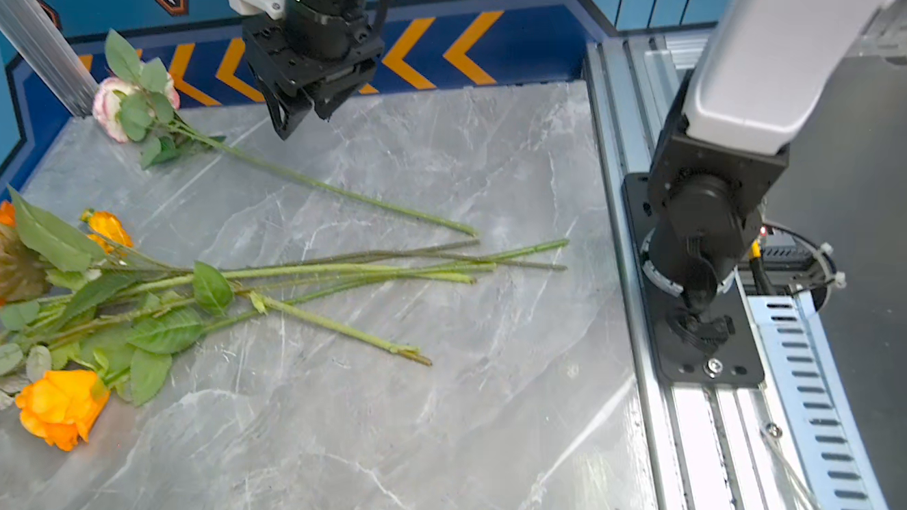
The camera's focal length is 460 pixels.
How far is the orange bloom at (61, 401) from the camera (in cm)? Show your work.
Actual size ≈ 5.9 cm
Endpoints: (43, 376), (87, 437)
Size in pixels = sqrt((87 - 43)^2 + (437 - 376)^2) = 75 px
Distance = focal length * actual size / size in pixels = 460 * 5.9 / 75 = 36.2 cm
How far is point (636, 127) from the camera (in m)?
0.487
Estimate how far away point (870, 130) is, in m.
0.438
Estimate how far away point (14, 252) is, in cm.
41.1
